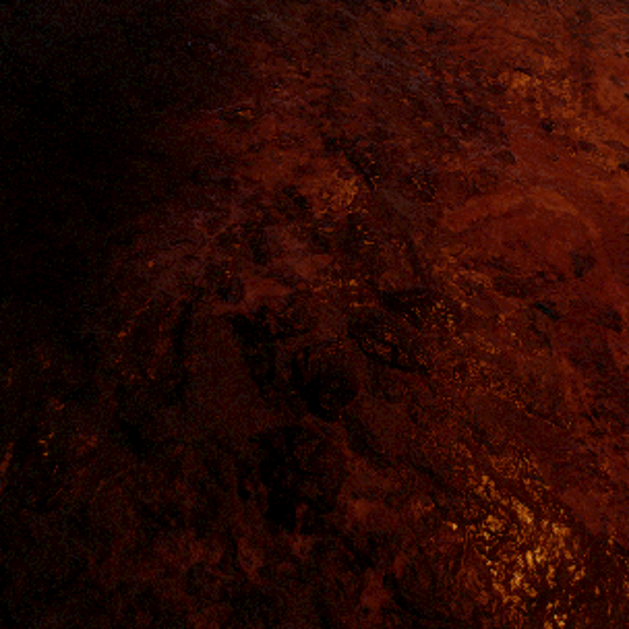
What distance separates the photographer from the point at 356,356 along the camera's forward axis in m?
1.55

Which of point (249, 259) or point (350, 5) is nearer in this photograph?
point (249, 259)

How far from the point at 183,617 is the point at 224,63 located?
5.05 feet

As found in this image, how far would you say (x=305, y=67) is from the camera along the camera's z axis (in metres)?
2.12

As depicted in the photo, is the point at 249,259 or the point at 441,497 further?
the point at 249,259

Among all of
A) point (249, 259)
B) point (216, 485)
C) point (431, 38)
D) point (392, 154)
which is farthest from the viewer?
point (431, 38)

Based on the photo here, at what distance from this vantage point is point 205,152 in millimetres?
1819

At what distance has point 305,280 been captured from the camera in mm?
1643

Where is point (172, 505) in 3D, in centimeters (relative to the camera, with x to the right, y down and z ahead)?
(-24, 33, 130)

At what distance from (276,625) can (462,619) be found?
0.33m

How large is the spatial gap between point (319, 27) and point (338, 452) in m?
1.56

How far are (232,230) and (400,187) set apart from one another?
53cm

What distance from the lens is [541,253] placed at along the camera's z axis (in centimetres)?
184

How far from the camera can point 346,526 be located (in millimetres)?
1327

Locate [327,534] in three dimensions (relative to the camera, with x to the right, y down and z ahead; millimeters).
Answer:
(36, 395, 1305)

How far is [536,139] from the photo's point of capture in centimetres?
215

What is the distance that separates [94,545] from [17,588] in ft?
0.38

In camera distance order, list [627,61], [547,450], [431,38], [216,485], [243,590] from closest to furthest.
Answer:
1. [243,590]
2. [216,485]
3. [547,450]
4. [431,38]
5. [627,61]

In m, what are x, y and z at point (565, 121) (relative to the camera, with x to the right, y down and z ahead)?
(0.91, -0.70, 2.22)

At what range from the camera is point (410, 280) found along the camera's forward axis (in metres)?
1.71

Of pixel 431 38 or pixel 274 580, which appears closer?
pixel 274 580

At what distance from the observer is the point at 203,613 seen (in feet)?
3.98

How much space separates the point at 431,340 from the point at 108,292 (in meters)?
0.74
